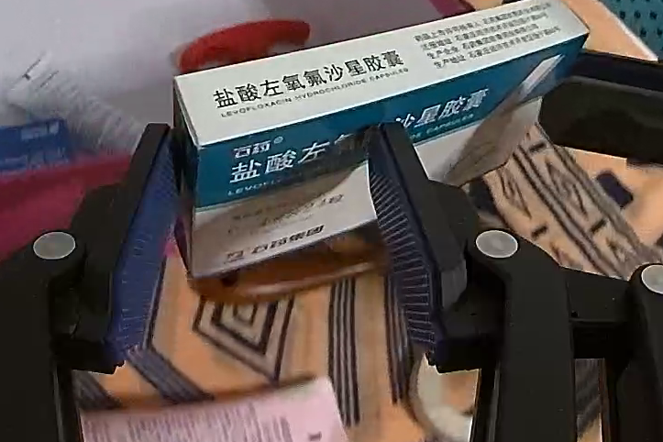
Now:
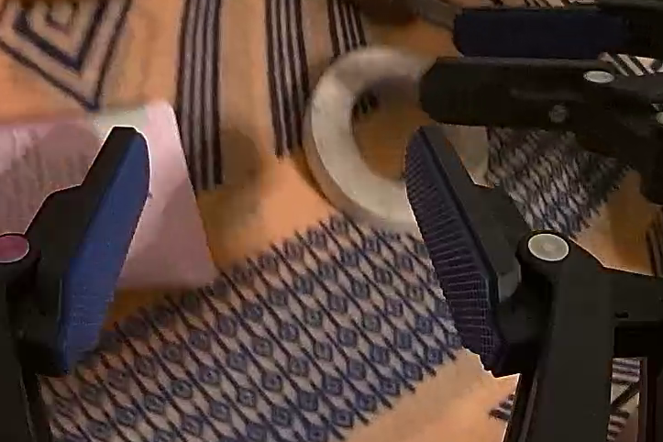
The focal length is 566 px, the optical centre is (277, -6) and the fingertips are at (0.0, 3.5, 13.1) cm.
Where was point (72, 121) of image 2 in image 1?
[264, 394]
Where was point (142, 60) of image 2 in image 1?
[305, 345]
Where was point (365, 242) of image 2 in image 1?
out of view
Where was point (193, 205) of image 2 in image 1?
[344, 437]
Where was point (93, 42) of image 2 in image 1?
[270, 333]
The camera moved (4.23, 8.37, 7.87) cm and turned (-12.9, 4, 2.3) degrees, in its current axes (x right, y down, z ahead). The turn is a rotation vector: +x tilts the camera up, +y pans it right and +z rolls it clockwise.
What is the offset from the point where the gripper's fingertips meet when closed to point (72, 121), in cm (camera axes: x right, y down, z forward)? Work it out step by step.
Same point in image 1: (264, 394)
Lens distortion: too large to triangulate
Estimated depth ≈ 13.8 cm
Right of the camera ≈ -5.3 cm
Down from the camera ≈ 3.3 cm
Offset = (right, down, depth) − fingertips = (-5.3, 3.3, 13.8) − (0.0, 3.5, 13.1) = (-5.3, -0.2, 0.7) cm
Between the fingers? no
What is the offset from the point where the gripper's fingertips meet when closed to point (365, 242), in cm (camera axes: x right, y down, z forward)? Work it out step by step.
Same point in image 1: out of view, so can't triangulate
Estimated depth ≈ 14.9 cm
Right of the camera ≈ 2.5 cm
Down from the camera ≈ 7.1 cm
Offset = (right, down, depth) − fingertips = (2.5, 7.1, 14.9) − (0.0, 3.5, 13.1) = (2.5, 3.6, 1.8) cm
Between the fingers? no
